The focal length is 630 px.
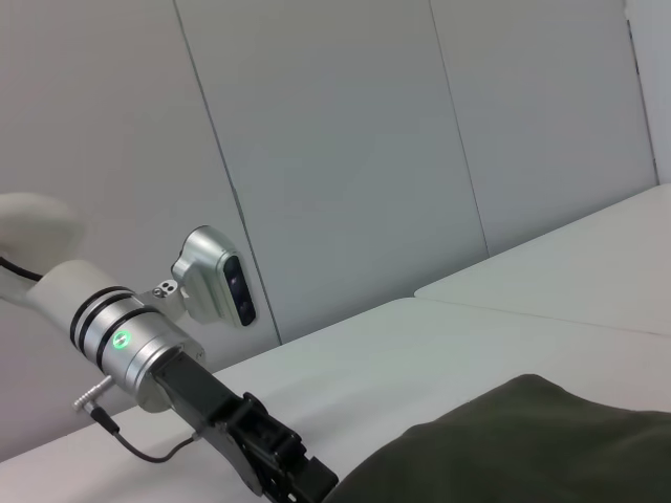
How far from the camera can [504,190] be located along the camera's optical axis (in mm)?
1056

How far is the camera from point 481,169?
3.391ft

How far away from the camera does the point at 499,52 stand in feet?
3.376

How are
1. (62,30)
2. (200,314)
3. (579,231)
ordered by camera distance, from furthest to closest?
(579,231) → (62,30) → (200,314)

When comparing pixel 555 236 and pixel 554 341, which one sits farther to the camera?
pixel 555 236

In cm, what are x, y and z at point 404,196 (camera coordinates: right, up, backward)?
(9.6, 8.7, -97.8)

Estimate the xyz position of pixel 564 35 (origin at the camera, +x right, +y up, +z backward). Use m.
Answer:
(0.375, 0.366, -1.078)

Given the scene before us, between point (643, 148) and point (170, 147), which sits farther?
point (643, 148)

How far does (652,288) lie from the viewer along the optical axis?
26.94 inches

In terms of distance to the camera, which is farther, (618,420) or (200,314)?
(200,314)

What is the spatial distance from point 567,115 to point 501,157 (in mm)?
153

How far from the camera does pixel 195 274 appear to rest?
543 millimetres

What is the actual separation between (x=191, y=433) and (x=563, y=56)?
853mm

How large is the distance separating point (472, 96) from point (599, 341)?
53.8 centimetres

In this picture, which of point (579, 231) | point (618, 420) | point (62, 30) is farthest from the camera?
point (579, 231)

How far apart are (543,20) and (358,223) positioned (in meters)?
0.473

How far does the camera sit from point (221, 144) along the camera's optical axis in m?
0.858

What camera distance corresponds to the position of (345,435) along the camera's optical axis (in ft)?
1.802

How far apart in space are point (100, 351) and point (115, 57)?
1.532 ft

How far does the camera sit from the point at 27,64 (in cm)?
75.9

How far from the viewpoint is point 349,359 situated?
2.412ft

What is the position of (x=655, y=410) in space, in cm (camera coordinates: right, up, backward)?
(22.1, -11.1, -45.1)

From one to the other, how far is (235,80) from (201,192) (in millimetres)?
159
